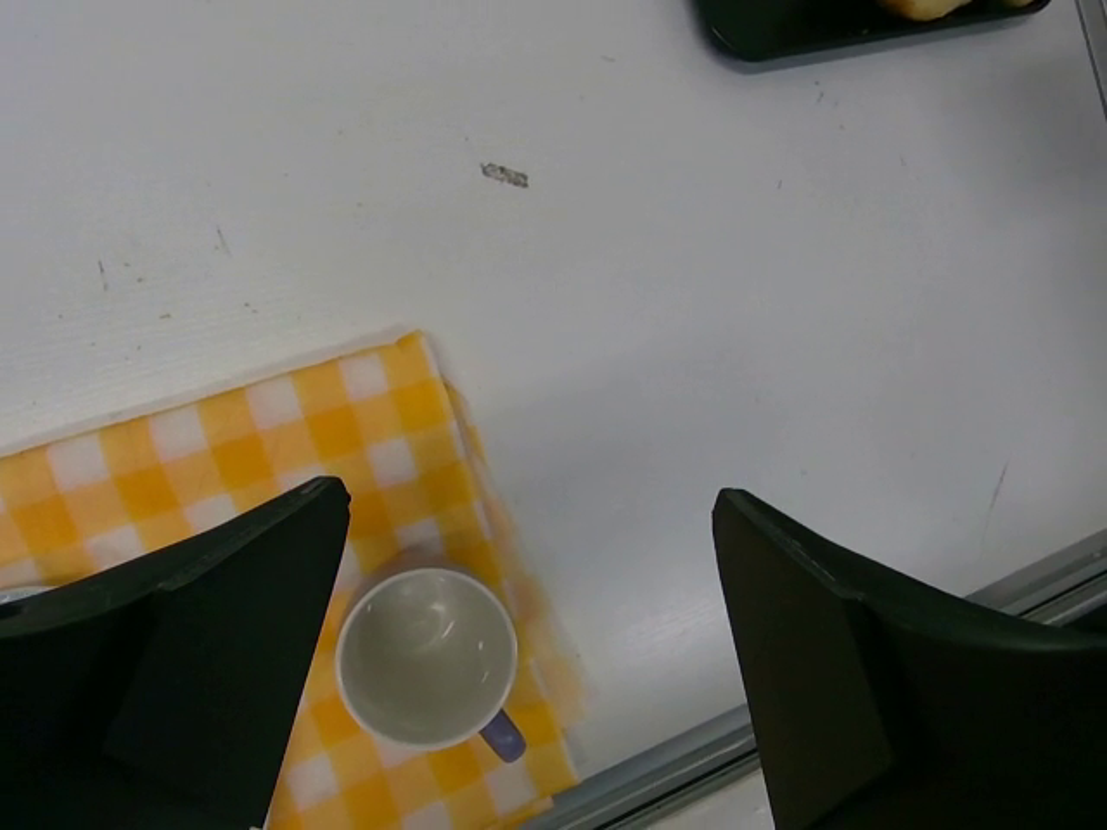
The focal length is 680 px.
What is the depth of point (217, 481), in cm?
36.1
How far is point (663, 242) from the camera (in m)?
0.464
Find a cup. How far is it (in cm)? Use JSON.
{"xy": [428, 644], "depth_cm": 38.3}
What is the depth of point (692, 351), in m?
0.466
